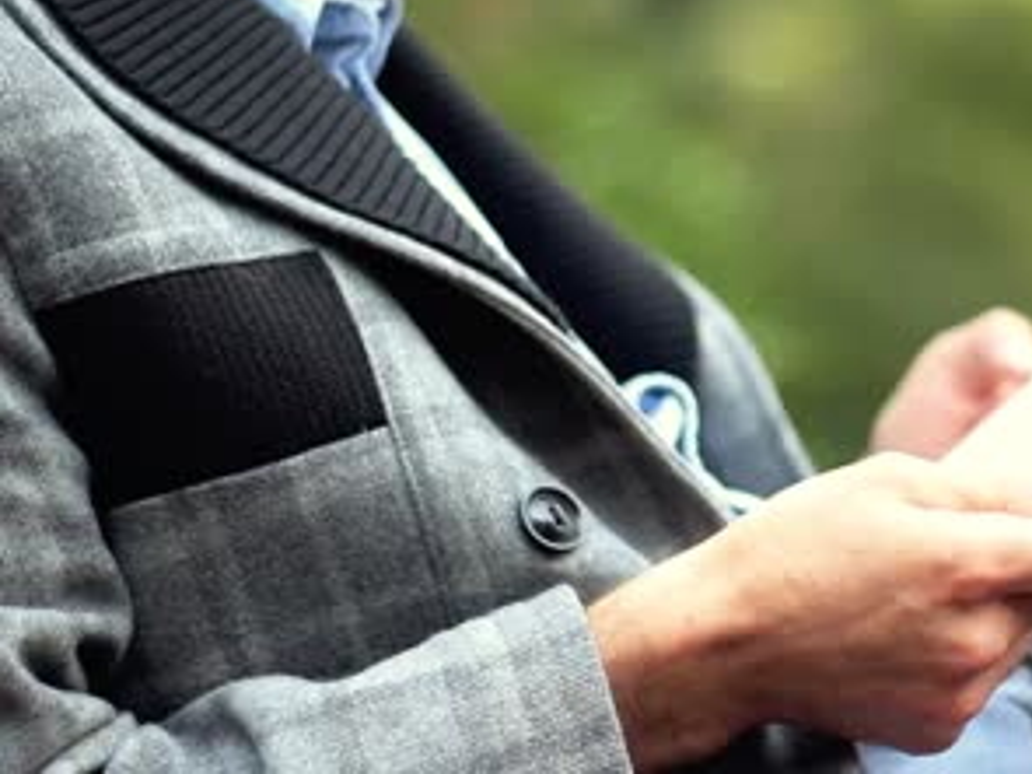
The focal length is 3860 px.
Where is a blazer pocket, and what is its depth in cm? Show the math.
Pixel: (211, 372)
Edge pixels: (68, 397), (362, 344)
Span in the image = √((362 − 68)² + (397 − 344)²) = 299 px
Real span ≈ 9.5 cm
Distance = focal length × real span / span in the image = 3860 × 9.5 / 299 = 122.6 cm
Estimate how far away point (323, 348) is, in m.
1.248
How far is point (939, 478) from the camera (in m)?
1.231
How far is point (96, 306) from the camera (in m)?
1.224
